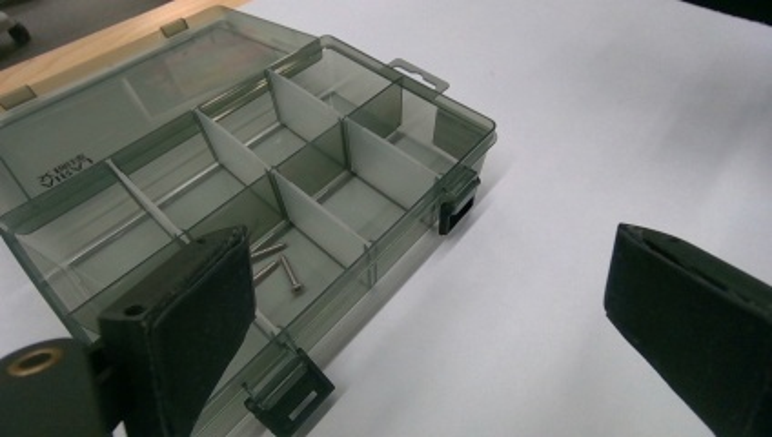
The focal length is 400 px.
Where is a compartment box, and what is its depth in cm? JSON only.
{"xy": [250, 128], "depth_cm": 25.1}
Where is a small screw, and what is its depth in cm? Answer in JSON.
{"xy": [284, 261], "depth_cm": 19.9}
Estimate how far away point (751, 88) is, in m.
0.286
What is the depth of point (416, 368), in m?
0.172
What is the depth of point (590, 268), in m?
0.201
